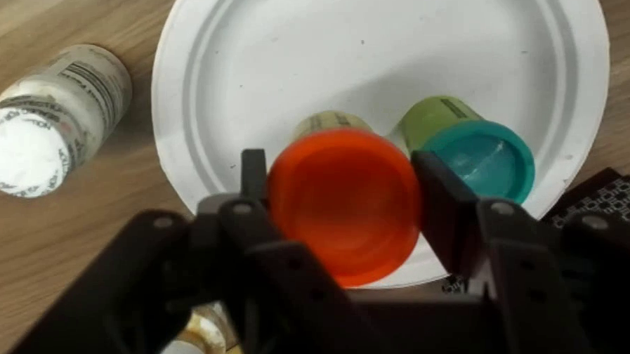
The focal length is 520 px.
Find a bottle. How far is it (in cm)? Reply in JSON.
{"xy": [49, 123], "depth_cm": 19.6}
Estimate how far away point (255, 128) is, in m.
0.280
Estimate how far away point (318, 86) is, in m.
0.269
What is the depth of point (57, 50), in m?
0.272
